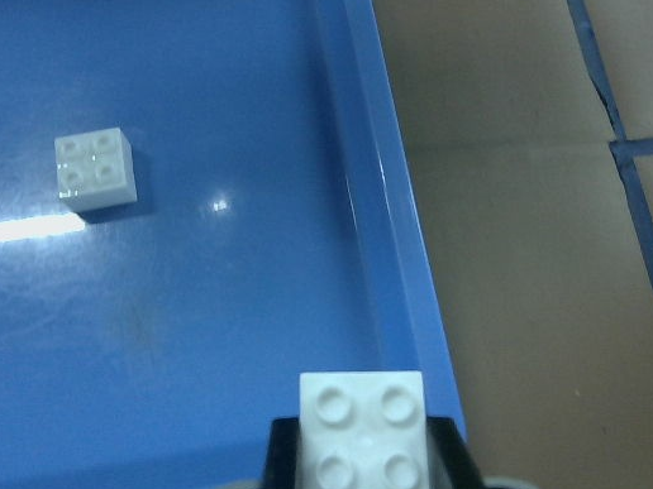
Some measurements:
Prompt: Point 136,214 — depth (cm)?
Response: approx. 29.5 cm

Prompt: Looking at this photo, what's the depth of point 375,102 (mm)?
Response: approx. 282 mm

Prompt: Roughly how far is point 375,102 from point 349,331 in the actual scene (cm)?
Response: approx. 11.1 cm

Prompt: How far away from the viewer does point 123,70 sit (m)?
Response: approx. 0.321 m

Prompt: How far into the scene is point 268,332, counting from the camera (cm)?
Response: approx. 27.7 cm

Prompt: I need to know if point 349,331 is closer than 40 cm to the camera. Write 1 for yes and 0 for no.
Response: 1

